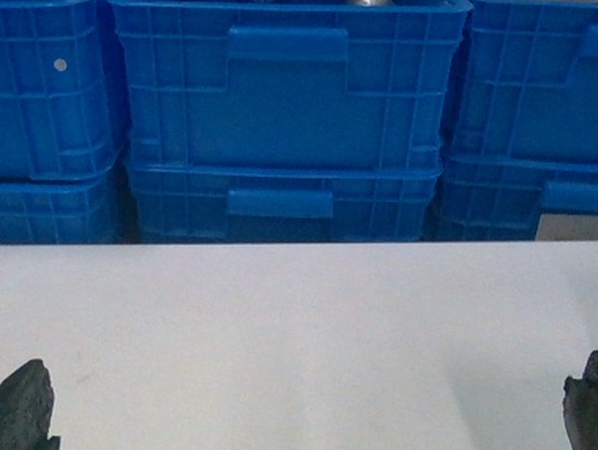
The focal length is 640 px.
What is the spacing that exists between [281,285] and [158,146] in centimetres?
18.5

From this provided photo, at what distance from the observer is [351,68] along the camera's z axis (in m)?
0.572

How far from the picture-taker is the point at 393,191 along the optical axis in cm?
63.7

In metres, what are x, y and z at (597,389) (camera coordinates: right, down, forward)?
(0.045, 0.025, 0.099)

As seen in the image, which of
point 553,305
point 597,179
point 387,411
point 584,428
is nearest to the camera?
point 584,428

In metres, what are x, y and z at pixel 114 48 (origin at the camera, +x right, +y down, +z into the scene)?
(-0.172, -0.165, 0.584)

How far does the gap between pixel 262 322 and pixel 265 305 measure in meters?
0.021

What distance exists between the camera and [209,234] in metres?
0.658

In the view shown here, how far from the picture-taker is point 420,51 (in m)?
0.568

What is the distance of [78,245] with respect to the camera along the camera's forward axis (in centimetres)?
58.3

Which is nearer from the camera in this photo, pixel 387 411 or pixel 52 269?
pixel 387 411

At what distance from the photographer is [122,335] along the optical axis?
48.6 cm

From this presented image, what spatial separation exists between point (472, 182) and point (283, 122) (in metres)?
0.216

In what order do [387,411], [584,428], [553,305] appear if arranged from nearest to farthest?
1. [584,428]
2. [387,411]
3. [553,305]

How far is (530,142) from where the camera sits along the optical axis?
656 millimetres

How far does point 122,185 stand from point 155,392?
0.274 m

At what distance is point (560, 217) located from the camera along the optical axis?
69.4 cm

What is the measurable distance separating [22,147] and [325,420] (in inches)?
14.03

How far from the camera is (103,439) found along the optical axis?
39.7 cm

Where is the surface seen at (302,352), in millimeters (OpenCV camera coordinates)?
(2, 95, 477)

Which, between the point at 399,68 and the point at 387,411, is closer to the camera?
the point at 387,411

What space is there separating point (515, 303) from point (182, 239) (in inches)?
12.95

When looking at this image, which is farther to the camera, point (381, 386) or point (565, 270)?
point (565, 270)
